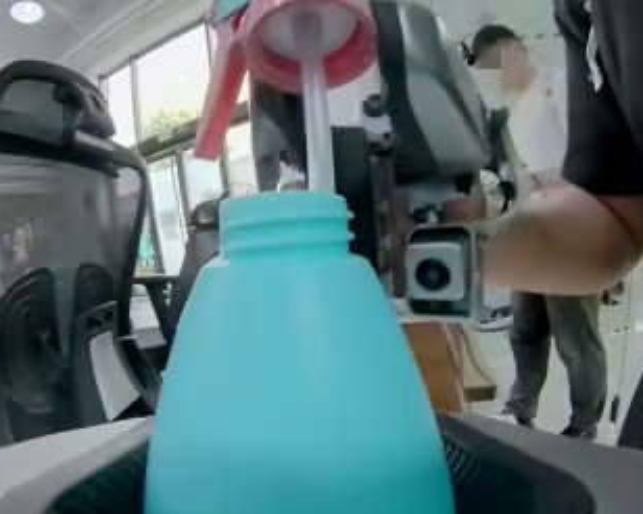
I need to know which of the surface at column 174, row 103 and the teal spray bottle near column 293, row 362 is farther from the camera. The surface at column 174, row 103.
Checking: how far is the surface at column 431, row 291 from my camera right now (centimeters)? Approximately 15.4 cm.
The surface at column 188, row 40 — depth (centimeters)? Approximately 426.0 cm.
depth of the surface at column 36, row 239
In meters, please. Approximately 0.409 m.
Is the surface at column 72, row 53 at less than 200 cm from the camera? No.
